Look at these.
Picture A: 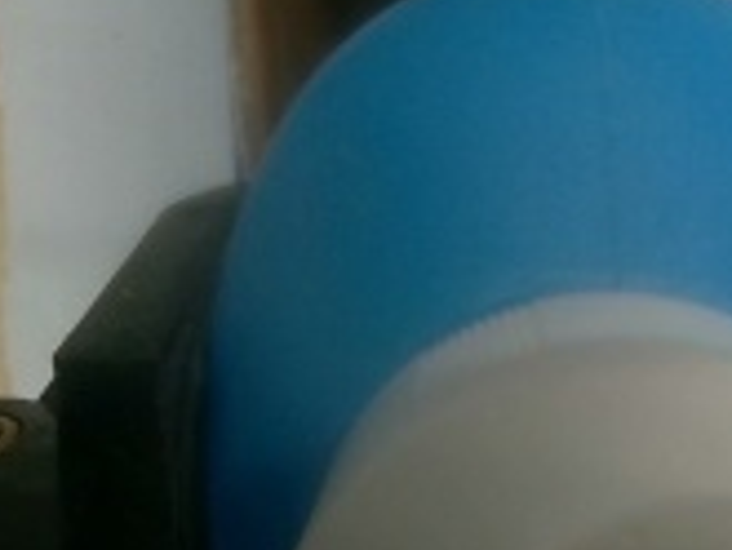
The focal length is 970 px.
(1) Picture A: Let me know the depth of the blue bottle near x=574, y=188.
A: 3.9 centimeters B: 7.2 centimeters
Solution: B
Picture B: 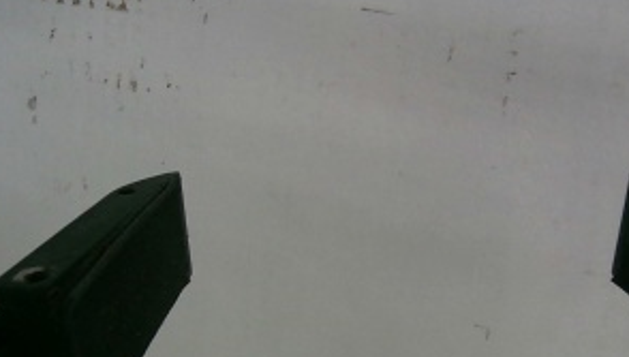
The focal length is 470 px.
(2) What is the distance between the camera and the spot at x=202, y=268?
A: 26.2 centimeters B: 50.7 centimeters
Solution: A
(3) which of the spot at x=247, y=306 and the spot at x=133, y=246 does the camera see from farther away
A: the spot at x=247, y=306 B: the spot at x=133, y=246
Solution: A
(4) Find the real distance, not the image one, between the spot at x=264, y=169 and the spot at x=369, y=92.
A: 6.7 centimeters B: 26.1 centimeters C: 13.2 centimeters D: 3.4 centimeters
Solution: A
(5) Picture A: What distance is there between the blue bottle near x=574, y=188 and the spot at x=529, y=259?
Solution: 0.7 centimeters.
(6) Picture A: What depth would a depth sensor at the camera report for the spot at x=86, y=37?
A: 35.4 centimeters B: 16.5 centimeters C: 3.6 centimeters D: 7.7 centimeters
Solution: A
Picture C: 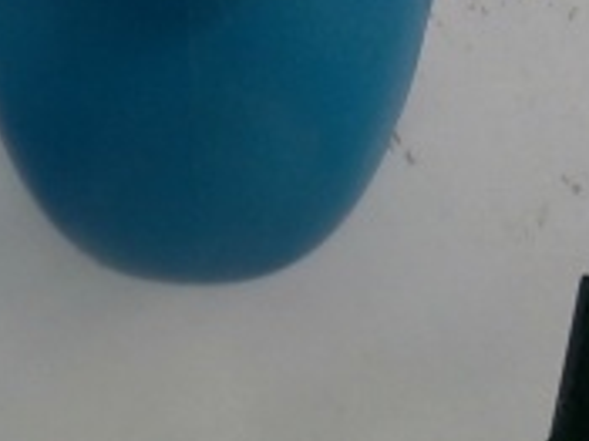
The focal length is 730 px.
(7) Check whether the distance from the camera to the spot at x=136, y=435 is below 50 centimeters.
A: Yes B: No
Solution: A
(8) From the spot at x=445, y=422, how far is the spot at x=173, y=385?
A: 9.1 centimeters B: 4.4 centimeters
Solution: A
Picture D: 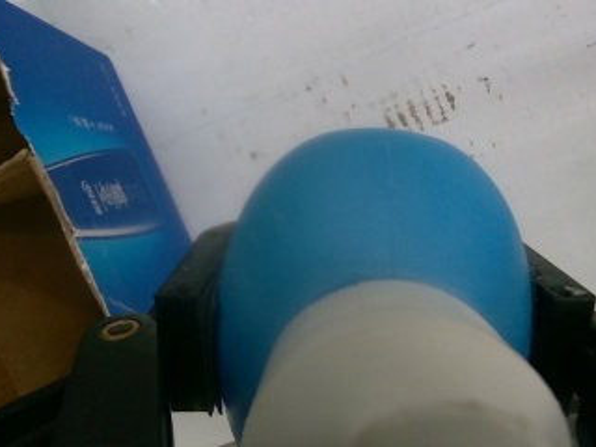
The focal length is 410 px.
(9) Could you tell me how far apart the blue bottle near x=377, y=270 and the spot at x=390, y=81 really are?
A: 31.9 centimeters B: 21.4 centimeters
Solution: A
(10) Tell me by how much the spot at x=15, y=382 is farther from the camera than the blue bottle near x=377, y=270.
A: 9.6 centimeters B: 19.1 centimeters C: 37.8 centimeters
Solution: B
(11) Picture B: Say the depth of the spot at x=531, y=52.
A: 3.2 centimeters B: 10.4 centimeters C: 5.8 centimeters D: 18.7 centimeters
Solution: D
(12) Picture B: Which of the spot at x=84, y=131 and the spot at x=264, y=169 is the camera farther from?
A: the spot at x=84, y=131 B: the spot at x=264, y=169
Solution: A
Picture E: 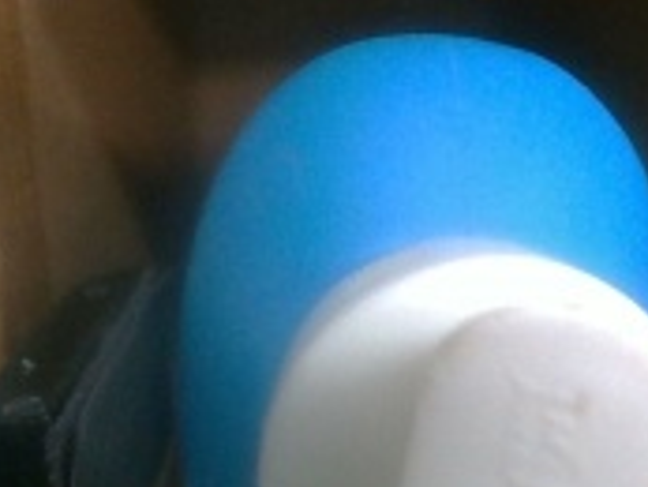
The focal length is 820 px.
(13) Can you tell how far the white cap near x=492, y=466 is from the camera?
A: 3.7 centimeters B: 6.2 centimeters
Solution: B
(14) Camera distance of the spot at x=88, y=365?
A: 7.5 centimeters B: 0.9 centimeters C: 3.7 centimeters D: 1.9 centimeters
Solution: A
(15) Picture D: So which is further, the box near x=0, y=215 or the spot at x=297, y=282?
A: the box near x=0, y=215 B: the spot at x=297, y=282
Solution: A
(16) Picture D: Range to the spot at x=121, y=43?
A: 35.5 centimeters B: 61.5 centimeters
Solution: A
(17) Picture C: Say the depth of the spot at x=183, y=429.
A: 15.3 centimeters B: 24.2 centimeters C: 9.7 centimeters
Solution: B
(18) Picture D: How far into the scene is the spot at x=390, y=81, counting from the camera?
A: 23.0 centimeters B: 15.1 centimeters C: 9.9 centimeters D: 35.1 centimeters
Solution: D
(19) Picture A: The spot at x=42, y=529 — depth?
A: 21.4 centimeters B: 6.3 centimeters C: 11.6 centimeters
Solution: B
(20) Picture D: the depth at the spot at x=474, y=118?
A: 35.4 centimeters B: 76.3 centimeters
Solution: A
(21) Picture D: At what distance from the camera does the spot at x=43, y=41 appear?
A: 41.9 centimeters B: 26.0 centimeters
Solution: B
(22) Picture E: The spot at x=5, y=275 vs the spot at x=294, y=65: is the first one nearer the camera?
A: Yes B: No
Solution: A
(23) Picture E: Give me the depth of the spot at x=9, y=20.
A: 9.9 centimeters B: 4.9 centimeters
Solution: A
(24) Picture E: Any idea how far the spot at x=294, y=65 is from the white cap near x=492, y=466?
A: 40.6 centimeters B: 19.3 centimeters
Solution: B
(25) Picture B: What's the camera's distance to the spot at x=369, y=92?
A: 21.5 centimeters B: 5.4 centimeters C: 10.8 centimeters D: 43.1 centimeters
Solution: A
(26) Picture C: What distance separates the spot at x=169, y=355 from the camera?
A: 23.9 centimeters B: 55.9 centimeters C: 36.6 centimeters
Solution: A
